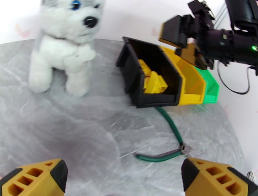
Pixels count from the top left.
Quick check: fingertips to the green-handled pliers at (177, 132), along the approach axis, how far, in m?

0.164

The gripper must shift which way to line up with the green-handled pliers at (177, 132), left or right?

right

